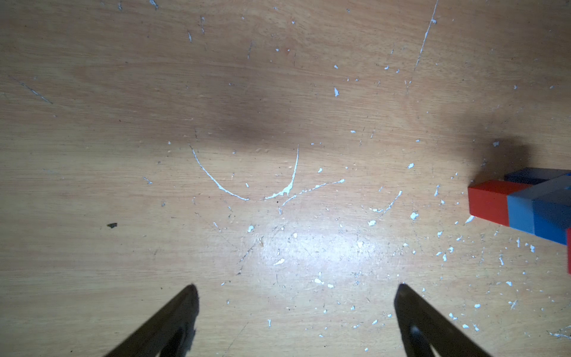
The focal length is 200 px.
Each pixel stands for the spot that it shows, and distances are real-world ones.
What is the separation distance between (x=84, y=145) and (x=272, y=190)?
16.6 cm

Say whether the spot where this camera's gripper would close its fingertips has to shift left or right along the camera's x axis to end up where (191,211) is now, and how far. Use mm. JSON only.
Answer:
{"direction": "left", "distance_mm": 94}

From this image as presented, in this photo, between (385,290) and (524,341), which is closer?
(385,290)

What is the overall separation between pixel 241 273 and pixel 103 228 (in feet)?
0.440

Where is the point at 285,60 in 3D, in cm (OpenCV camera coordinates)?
(-0.3, -10.1, 18.1)

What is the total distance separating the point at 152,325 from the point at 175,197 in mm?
136

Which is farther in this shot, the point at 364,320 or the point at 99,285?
the point at 364,320

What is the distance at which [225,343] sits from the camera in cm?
22.1

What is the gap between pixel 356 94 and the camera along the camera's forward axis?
195mm

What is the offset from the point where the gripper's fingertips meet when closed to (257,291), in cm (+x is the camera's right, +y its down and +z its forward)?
(-3.4, 6.4, 12.1)

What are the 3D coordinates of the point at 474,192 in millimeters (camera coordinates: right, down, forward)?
(209, 14, 225)

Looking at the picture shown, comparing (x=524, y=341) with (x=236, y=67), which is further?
(x=524, y=341)

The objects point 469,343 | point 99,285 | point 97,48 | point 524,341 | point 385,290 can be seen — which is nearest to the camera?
point 469,343

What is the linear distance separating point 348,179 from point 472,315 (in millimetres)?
253

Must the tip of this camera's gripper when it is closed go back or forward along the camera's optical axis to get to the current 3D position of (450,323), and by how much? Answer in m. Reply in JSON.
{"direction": "back", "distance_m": 0.027}

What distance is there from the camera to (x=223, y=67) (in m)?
0.175

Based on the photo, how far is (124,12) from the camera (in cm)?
15.9

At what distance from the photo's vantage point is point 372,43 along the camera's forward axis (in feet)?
0.619

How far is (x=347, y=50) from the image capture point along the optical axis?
0.612 ft

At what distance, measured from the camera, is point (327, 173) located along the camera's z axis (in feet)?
0.670

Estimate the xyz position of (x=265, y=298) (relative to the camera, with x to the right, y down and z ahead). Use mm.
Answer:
(-26, 123, 219)

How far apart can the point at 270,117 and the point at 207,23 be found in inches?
3.47

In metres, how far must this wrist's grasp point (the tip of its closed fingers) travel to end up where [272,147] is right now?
0.126

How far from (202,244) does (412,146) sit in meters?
0.237

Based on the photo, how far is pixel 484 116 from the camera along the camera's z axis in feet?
0.712

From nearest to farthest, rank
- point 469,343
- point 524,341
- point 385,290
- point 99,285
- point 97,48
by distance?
point 469,343
point 97,48
point 99,285
point 385,290
point 524,341

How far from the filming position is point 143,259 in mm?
194
